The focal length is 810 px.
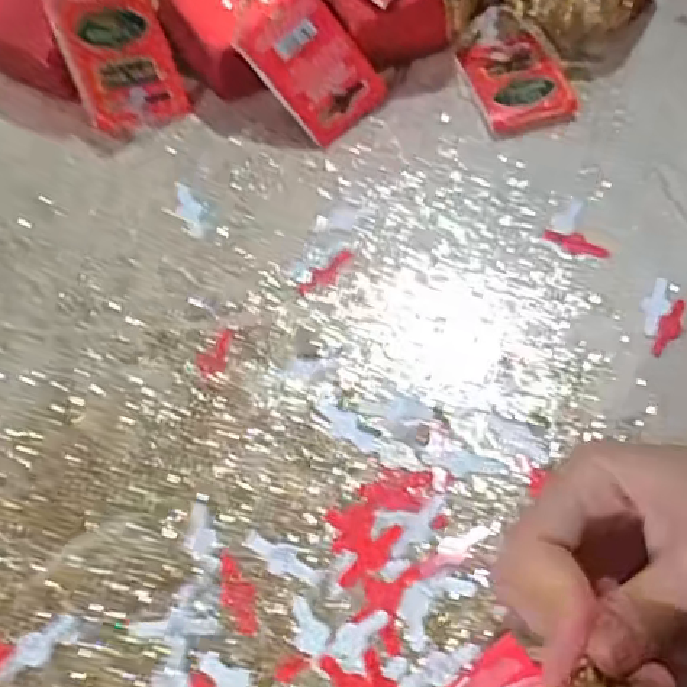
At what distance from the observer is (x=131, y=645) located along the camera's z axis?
29.1 centimetres

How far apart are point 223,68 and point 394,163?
3.55 inches

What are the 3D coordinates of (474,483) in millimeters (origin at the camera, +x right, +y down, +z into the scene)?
(52, 55, 309)

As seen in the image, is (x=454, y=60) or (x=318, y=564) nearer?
(x=318, y=564)

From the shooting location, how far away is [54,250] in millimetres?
384

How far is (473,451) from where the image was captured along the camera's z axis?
0.32 metres

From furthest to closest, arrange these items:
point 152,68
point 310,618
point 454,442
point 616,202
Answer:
point 152,68 > point 616,202 > point 454,442 > point 310,618

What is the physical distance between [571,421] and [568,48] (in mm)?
208

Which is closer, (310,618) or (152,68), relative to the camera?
(310,618)

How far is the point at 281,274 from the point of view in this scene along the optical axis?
0.37 m

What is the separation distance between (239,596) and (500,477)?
0.11 metres

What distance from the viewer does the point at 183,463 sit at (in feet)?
1.07

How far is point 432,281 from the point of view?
359 millimetres

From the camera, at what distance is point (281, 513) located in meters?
0.31

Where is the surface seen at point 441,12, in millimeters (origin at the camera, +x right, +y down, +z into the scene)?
(50, -159, 404)

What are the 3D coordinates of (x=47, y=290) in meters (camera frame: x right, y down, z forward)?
(-0.124, -0.021, 0.374)

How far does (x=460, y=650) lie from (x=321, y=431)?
0.10 metres

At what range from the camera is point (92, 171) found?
0.41 m

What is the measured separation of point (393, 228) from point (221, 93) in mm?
113

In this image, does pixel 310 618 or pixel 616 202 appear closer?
pixel 310 618

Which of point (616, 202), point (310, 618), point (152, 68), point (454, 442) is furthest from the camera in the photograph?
point (152, 68)

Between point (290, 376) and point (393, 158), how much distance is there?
4.93 inches

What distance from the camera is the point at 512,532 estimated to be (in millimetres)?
237
